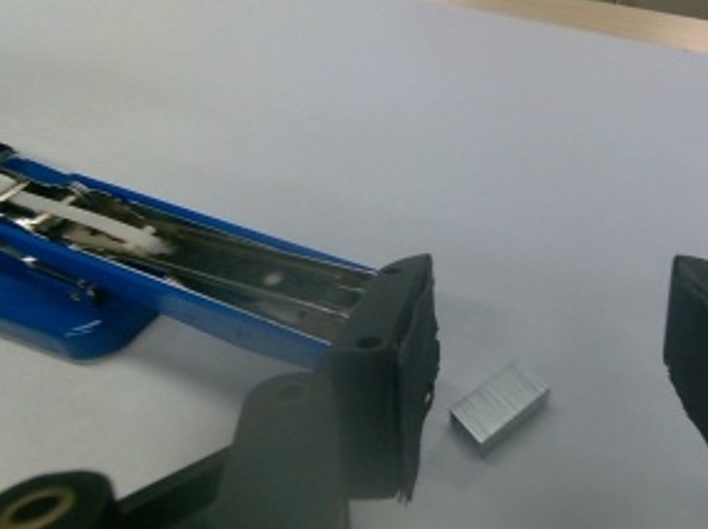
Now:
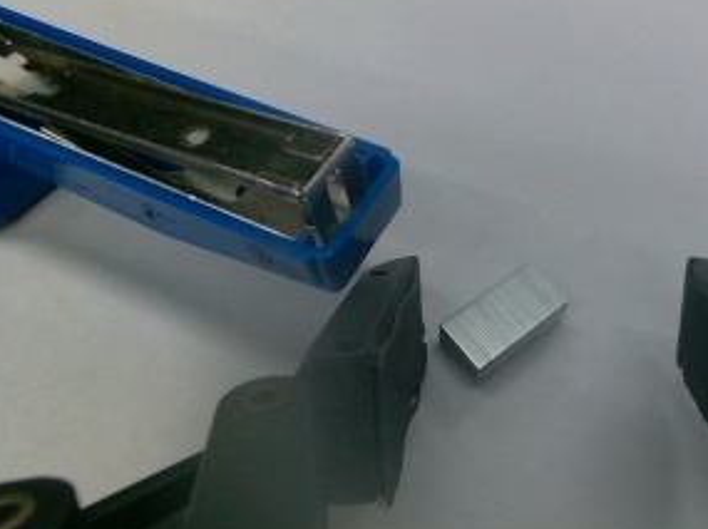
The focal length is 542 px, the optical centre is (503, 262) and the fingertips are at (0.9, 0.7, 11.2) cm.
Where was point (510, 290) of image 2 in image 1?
[504, 381]
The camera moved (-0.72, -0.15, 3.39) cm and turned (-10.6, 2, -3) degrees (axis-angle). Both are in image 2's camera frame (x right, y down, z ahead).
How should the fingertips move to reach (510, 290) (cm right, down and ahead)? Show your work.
Match in image 1: (504, 381)
Lens distortion: small
Corrected for the turn = (504, 381) rotated by (10.6, -2, 3) degrees = (482, 278)
Parallax in x = 482 - 510 = -28 px
Pixels from centre = 482 - 503 = -21 px
Depth = (focal length * move right - pixels from centre * move ahead) / parallax = (542 * (-0.72) - (-21) * 3.39) / (-28) = (-390.24 - (-71.19)) / (-28) = -319.05 / (-28) = 11.4 cm
Right of the camera = (x - centre x) * depth / focal length = (510 - 503) * 11.4 / 542 = 0.1 cm
Down from the camera = (y - centre y) * depth / focal length = (290 - 262) * 11.4 / 542 = 0.6 cm
Offset = (right, down, depth) - fingertips = (0.1, 0.6, 11.4) - (0.9, 0.7, 11.2) = (-0.8, -0.1, 0.2) cm
If I closed now, would that point be between the fingertips? yes
